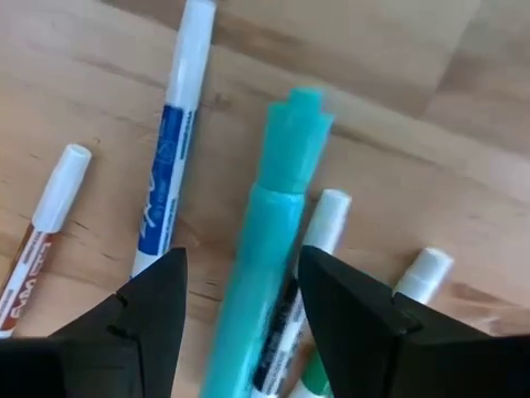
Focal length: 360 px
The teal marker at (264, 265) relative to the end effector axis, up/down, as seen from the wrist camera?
Down 2 mm.
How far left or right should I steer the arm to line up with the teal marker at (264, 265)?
Right 5 mm.
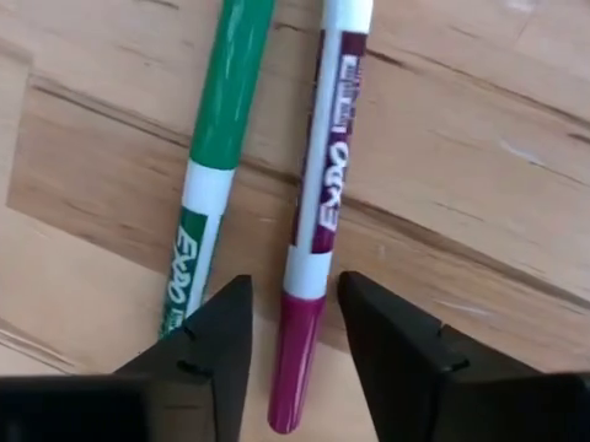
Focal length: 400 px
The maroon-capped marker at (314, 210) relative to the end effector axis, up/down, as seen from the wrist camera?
Up 25 mm.
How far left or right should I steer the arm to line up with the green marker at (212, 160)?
Left 23 mm.
